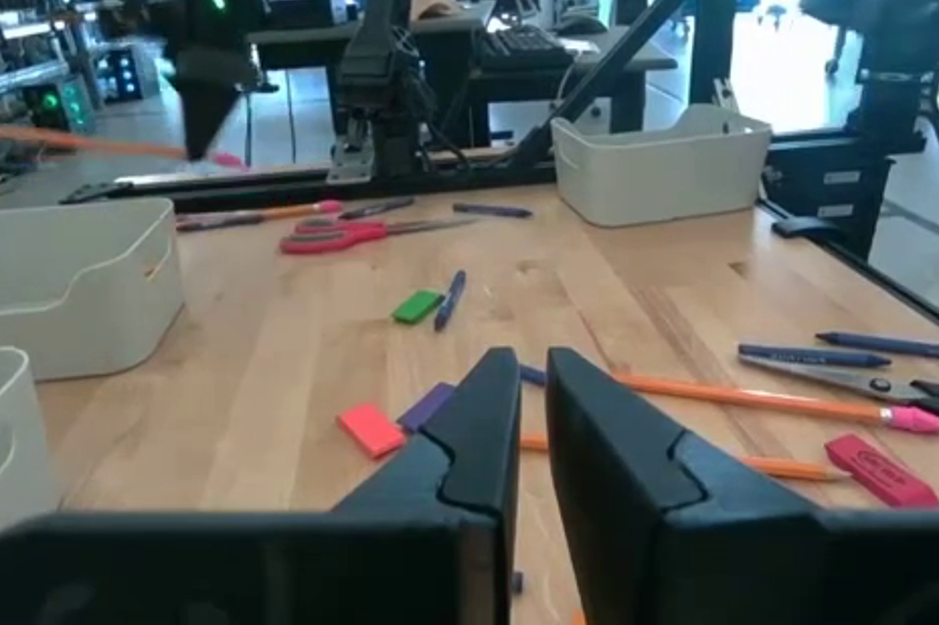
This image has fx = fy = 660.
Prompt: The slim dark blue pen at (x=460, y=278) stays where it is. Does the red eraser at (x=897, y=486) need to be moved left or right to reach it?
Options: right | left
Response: left

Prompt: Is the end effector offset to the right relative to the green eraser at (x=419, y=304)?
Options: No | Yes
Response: Yes

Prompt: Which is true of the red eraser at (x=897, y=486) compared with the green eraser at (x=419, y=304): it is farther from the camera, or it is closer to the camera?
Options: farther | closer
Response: closer

